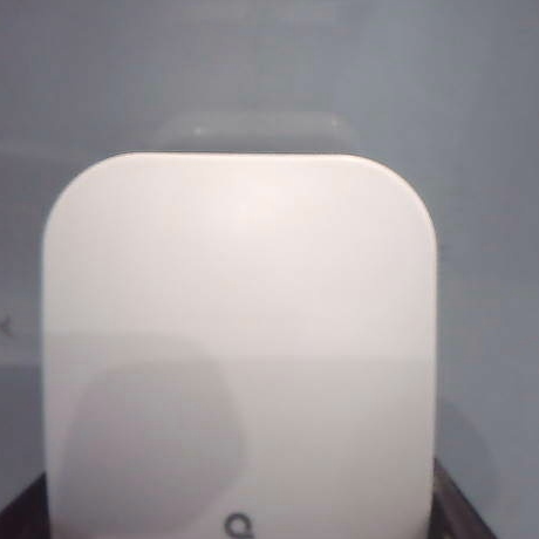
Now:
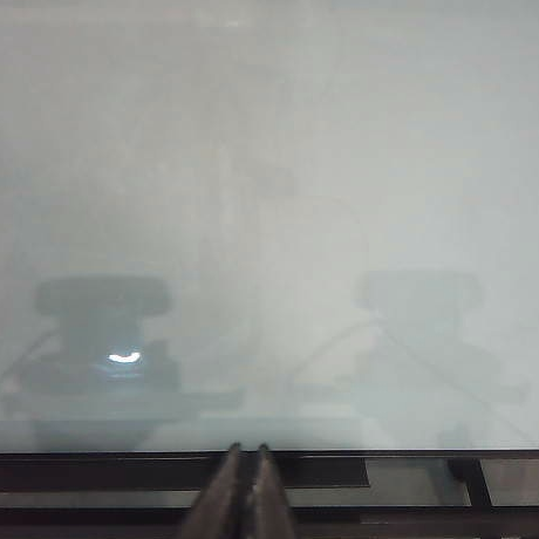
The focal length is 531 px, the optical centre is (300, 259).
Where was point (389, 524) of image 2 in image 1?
out of view
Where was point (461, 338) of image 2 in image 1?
out of view
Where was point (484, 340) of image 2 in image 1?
out of view
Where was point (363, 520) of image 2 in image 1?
out of view
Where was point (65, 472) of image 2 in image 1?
out of view
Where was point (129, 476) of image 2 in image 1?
out of view
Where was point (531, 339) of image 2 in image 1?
out of view
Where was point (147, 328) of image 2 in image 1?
out of view
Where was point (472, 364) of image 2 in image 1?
out of view
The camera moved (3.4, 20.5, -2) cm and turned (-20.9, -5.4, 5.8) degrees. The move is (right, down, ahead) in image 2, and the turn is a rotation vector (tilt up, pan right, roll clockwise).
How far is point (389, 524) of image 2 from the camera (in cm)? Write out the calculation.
Match in image 1: out of view, so can't triangulate
Estimated depth ~ 55.6 cm
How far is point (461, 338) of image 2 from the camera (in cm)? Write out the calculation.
Match in image 1: out of view, so can't triangulate
Estimated depth ~ 40.8 cm
